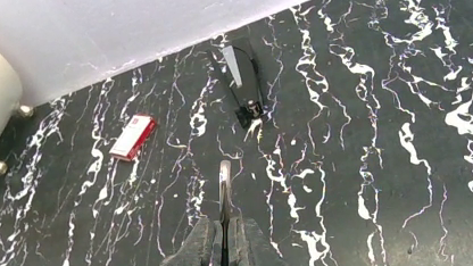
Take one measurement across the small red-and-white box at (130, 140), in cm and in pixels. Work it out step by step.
Real size ≈ 7.3 cm
Edge pixels: (118, 159), (147, 116)
Size in pixels = √((147 − 118)² + (159 − 116)²) = 52 px
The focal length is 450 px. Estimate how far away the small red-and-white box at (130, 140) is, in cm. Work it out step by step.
Depth = focal length × real size ÷ size in pixels = 450 × 7.3 ÷ 52 = 63.2 cm
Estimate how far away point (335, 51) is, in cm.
56.4
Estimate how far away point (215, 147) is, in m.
0.560
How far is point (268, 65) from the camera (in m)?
0.606
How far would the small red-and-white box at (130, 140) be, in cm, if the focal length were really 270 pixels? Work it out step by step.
Depth = focal length × real size ÷ size in pixels = 270 × 7.3 ÷ 52 = 37.9 cm
